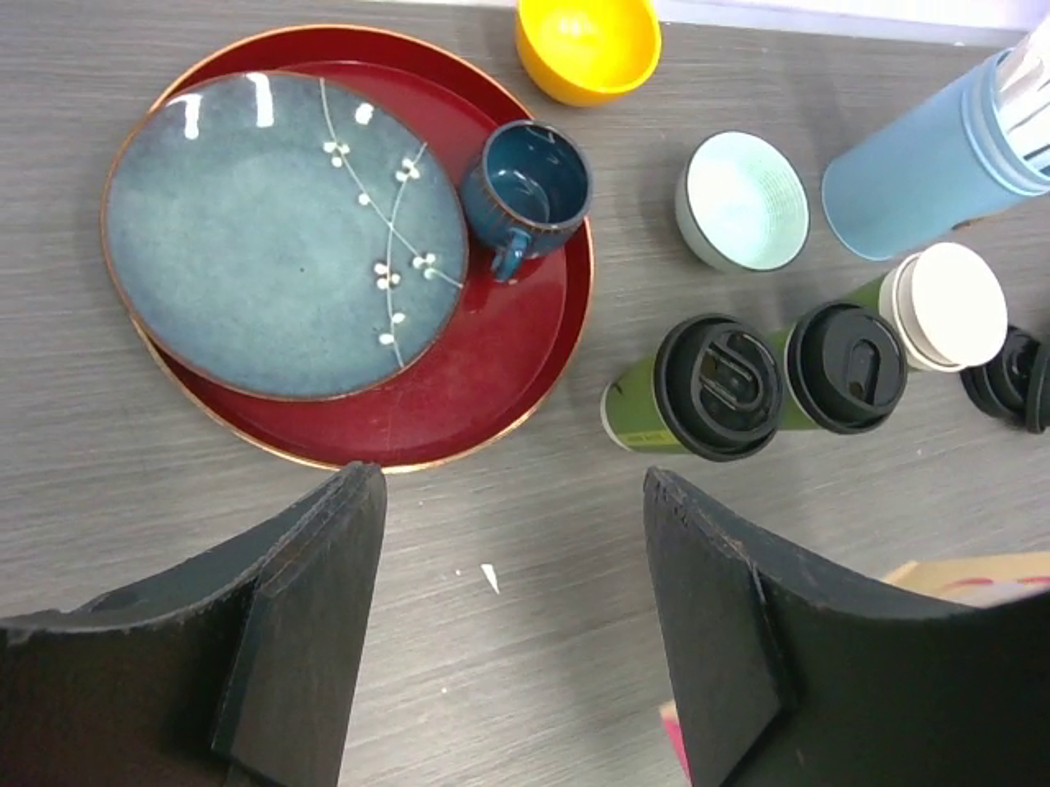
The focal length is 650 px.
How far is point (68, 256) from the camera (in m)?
0.376
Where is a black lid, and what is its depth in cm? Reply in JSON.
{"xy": [847, 368], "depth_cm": 40.5}
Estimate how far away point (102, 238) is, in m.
0.355
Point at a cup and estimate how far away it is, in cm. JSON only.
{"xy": [527, 187], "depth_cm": 46.4}
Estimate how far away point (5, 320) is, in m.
0.361
